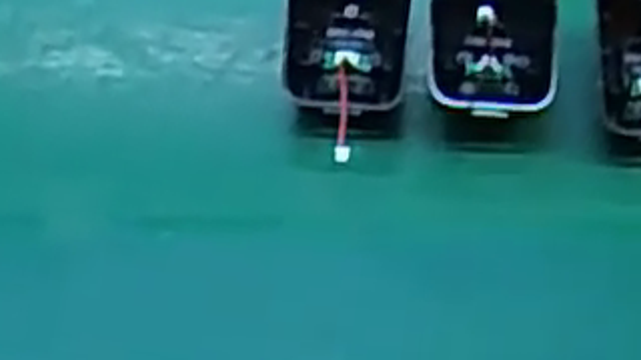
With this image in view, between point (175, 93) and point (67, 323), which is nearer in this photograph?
point (67, 323)

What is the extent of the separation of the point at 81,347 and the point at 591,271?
0.546ft

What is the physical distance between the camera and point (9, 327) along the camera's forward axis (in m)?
0.422

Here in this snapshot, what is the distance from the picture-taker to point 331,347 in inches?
16.58

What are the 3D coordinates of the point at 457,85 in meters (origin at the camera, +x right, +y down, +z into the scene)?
(0.048, -0.034, 0.476)

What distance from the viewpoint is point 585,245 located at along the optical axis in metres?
0.447

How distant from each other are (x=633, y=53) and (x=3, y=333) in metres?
0.242

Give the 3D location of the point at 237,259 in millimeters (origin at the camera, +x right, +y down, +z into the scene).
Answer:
(-27, 26, 443)

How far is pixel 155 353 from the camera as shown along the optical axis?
1.370ft

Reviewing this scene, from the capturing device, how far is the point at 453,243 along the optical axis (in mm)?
448

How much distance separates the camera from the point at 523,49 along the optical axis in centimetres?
47.9

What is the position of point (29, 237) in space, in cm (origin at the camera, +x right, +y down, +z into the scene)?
(-9.4, 1.8, 44.7)

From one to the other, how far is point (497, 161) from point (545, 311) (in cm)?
6.3

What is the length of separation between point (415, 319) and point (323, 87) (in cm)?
9.9

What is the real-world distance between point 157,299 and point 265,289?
34 millimetres

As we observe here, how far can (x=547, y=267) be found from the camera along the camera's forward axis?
0.443 meters

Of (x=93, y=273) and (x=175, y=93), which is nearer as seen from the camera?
(x=93, y=273)

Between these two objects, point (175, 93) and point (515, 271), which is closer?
point (515, 271)

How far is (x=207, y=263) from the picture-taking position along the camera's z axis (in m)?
0.442

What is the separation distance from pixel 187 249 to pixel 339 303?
0.175ft

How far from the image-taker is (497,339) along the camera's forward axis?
0.426m
